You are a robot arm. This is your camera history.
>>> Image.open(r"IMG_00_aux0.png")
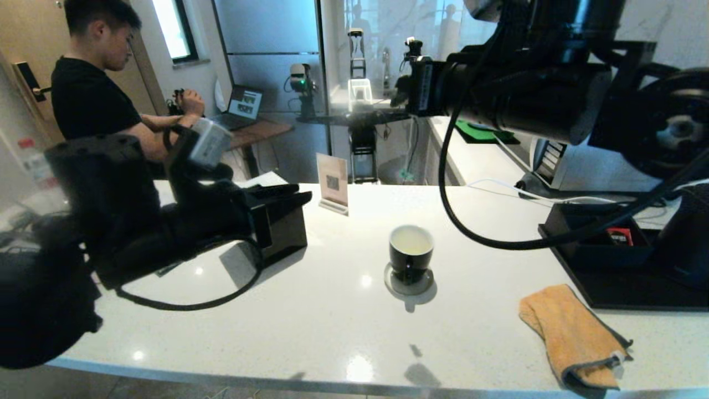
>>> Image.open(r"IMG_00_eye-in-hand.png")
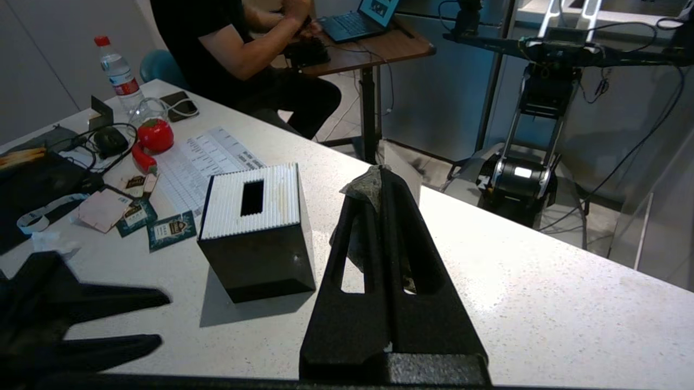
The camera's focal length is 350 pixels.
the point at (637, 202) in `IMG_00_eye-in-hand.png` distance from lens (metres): 1.38
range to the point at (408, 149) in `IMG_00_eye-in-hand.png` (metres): 2.19
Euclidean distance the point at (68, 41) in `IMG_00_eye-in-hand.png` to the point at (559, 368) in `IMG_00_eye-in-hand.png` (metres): 2.32
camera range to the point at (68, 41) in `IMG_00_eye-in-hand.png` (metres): 1.71
